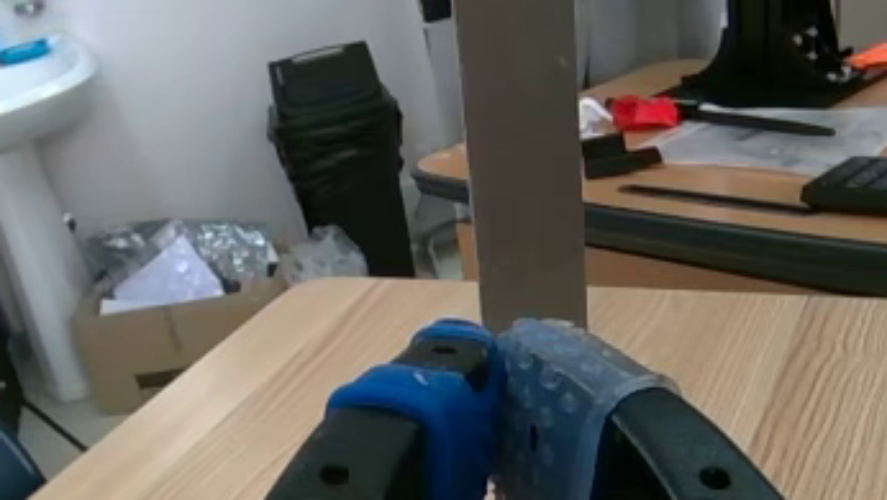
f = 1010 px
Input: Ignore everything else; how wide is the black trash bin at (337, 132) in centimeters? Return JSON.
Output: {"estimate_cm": 27.8}
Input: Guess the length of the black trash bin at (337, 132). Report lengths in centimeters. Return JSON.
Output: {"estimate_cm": 45.8}
